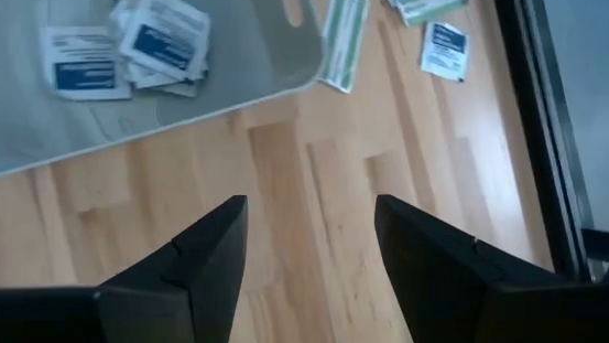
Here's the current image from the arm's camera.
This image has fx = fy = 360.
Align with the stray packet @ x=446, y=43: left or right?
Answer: Right.
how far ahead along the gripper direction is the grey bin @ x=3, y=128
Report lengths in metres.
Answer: About 0.114 m.
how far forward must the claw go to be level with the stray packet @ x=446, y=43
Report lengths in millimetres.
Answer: About 248 mm.
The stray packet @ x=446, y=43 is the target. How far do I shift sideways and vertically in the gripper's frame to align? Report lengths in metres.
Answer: 0.141 m to the right, 0.030 m up.
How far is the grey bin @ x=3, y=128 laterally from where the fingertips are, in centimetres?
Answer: 18.5 cm to the left.
